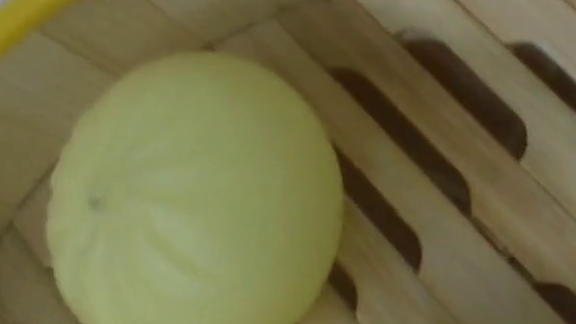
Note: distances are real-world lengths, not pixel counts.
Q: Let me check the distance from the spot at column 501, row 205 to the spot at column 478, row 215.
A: around 0.5 cm
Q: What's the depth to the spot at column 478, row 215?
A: around 17.1 cm
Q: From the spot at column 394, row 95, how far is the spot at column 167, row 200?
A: around 5.6 cm
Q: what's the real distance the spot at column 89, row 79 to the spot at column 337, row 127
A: around 4.8 cm
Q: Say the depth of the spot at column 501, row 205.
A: around 17.0 cm
